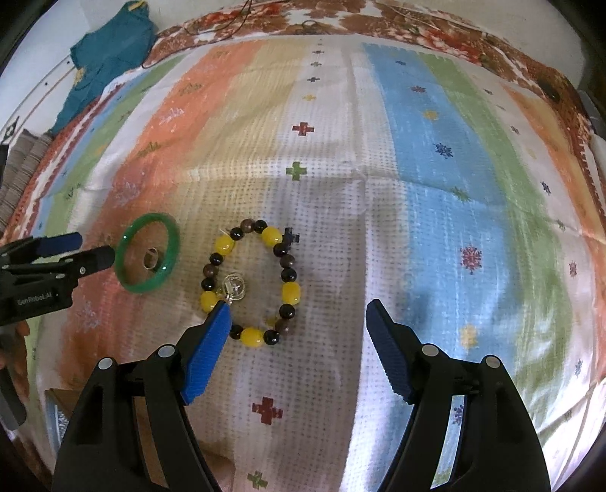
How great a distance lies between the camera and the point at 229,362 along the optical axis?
0.132 metres

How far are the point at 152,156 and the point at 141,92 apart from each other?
0.887 feet

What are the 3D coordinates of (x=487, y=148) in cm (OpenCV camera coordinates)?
(21.8, -11.7, 19.1)

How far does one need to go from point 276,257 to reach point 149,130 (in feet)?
0.876

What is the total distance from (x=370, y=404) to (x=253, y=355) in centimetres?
7.9

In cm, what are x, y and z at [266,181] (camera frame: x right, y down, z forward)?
(-2.9, -5.3, 18.0)

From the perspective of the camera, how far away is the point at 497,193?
0.544 ft

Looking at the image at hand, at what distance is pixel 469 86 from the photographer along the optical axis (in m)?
0.256

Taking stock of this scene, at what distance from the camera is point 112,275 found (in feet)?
0.534

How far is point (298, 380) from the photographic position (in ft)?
0.407

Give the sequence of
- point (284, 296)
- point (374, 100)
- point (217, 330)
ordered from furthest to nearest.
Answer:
point (374, 100) > point (284, 296) > point (217, 330)

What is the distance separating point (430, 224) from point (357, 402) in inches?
5.23

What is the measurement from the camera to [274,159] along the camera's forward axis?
0.613 feet

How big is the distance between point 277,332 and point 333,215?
8.8cm

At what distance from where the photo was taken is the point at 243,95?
0.241 meters

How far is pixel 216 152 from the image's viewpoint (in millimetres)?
200

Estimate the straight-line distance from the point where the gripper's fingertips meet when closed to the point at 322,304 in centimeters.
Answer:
1.7

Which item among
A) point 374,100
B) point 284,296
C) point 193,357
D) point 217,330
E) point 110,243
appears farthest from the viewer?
point 374,100

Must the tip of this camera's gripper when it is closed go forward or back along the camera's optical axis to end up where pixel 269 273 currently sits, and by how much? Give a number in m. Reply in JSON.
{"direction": "forward", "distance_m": 0.023}

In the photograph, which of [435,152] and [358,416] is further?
[435,152]

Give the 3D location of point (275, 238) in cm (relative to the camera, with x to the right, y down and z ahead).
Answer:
(-1.8, -0.6, 15.6)

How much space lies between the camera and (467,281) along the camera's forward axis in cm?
13.9

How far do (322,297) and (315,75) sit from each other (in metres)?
0.281

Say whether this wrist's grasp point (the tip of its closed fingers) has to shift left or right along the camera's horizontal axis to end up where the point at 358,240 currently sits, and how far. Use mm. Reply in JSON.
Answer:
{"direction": "right", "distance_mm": 36}

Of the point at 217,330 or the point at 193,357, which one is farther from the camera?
the point at 217,330

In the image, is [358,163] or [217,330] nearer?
[217,330]

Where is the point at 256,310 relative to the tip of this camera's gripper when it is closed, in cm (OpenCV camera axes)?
(-3.1, 0.4, 1.5)
